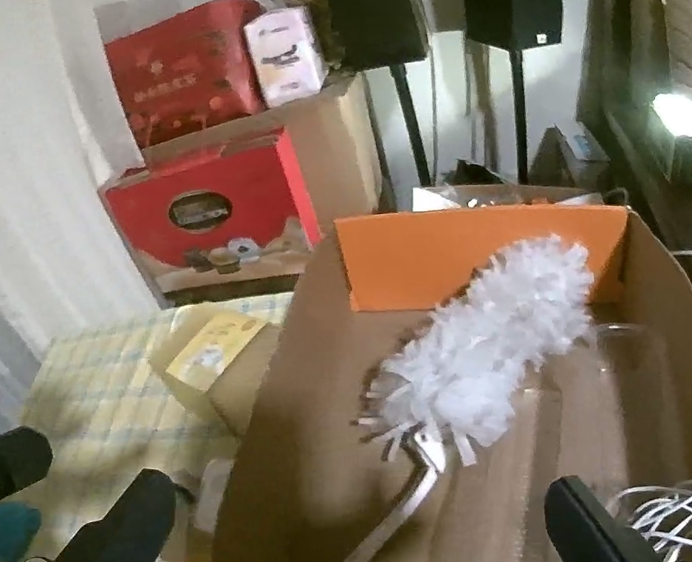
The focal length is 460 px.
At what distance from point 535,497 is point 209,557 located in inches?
8.47

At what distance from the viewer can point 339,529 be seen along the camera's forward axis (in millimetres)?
249

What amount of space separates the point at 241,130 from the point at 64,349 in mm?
428

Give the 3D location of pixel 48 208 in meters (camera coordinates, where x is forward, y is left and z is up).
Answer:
(0.518, 0.402, 0.112)

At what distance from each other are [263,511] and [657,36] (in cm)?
96.0

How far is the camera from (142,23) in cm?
78.4

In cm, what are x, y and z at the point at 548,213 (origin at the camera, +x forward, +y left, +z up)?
(31.1, -14.8, 5.3)

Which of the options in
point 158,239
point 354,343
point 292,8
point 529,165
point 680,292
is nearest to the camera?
point 680,292

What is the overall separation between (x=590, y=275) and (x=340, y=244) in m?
0.20

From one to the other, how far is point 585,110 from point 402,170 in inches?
18.57

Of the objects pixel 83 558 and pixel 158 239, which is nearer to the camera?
pixel 83 558

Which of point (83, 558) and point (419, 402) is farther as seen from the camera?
point (419, 402)

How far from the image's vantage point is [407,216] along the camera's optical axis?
0.34 meters

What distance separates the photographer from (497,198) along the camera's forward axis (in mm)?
736

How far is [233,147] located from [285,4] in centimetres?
27.8

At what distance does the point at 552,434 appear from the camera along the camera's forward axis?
26.6 cm

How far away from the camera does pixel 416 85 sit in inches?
38.46

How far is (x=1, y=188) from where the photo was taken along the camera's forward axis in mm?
438

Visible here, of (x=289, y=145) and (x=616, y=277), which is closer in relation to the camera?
(x=616, y=277)

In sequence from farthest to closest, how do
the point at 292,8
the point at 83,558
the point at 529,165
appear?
the point at 529,165 → the point at 292,8 → the point at 83,558

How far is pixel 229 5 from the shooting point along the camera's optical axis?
603 millimetres

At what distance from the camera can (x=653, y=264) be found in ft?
0.88

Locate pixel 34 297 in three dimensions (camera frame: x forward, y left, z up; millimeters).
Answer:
(487, 401, -7)
